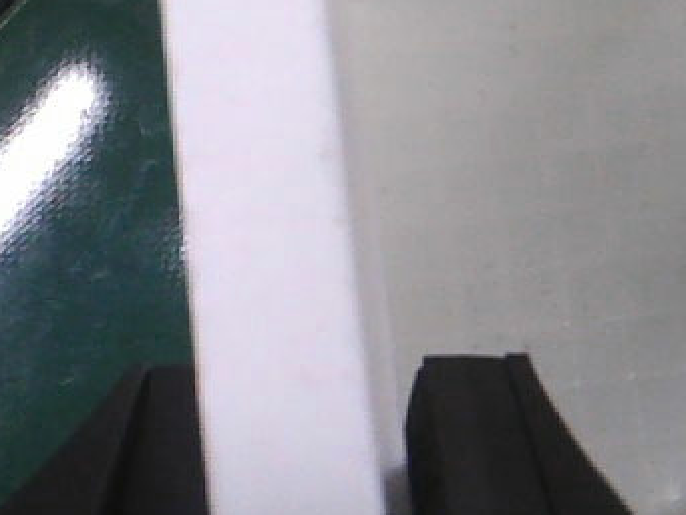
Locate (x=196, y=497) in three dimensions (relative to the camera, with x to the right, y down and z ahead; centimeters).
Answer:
(-1.3, 2.1, 8.8)

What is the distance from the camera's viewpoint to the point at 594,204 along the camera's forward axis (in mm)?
311

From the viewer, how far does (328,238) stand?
0.094 metres

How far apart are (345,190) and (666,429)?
0.787 feet

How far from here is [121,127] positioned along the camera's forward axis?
16.71 inches

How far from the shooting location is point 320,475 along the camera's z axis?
0.282 feet

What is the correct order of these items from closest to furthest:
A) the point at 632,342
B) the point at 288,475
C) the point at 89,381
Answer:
the point at 288,475, the point at 632,342, the point at 89,381

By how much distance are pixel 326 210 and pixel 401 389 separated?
7.41 inches

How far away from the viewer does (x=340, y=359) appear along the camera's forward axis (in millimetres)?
90

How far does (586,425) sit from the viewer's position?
0.999 feet

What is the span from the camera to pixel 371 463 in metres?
0.088

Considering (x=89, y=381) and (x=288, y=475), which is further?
(x=89, y=381)

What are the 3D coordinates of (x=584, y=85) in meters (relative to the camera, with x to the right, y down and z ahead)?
(0.077, -0.055, 0.315)

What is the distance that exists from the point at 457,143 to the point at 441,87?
0.019 metres

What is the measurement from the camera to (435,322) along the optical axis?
30.6 centimetres

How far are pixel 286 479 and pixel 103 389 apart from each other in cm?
34.0

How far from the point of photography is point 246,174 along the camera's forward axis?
0.311 feet

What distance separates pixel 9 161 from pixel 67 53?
0.176ft

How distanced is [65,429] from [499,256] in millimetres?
203

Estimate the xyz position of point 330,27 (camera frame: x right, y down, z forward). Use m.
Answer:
(-0.001, -0.023, 0.098)

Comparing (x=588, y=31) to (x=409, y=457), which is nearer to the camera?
(x=409, y=457)

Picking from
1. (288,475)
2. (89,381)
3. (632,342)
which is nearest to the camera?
(288,475)
